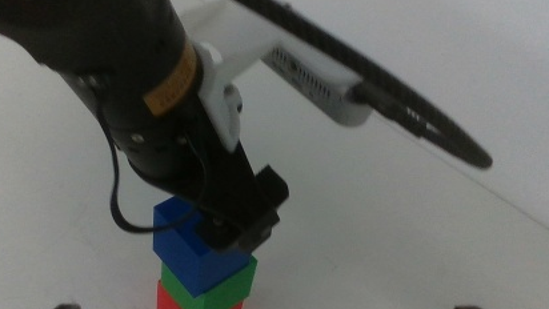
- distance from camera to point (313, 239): 582 millimetres.
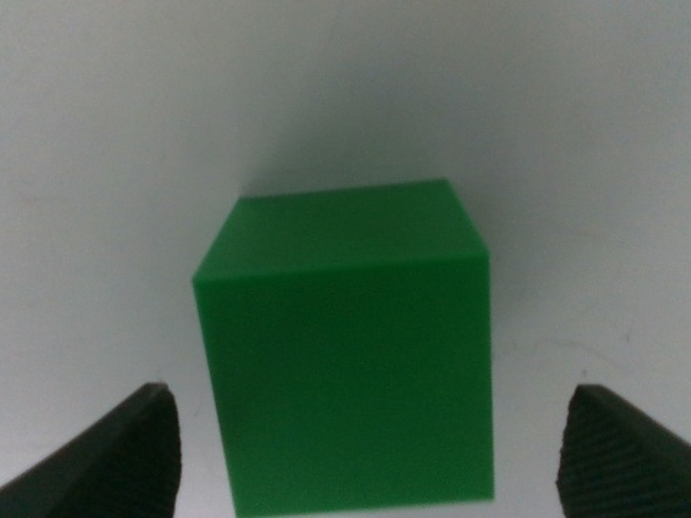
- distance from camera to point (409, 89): 143 millimetres.
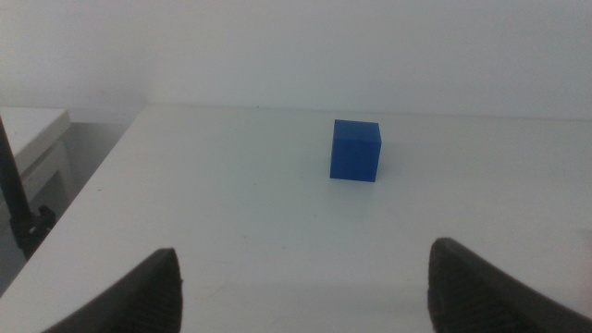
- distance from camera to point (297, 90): 626 millimetres.
